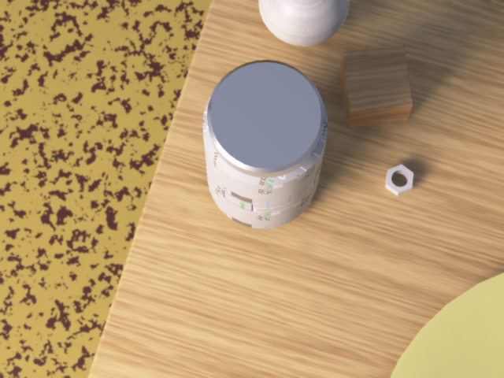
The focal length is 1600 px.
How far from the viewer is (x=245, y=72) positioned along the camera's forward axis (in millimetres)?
868

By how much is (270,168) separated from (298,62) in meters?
0.176

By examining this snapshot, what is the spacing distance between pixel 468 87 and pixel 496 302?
14.1 centimetres

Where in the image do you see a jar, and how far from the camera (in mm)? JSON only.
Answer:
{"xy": [264, 143], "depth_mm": 859}

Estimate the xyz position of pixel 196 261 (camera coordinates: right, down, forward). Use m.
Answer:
(-0.034, 0.045, 0.987)

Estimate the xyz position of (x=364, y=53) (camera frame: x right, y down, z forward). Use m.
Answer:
(0.069, -0.083, 0.978)

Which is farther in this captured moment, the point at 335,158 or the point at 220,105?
the point at 335,158

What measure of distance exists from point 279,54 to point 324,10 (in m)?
0.058

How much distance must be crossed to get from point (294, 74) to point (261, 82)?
0.061 feet

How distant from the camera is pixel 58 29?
1981 millimetres

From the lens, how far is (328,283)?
3.230ft

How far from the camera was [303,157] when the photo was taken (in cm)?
85.9

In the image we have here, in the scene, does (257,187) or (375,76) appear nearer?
(257,187)

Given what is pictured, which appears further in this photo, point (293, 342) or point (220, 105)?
point (293, 342)

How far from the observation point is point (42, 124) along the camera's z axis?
6.407 ft

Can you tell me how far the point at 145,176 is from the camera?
76.32 inches

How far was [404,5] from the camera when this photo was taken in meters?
1.026

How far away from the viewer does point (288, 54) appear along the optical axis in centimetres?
101.8
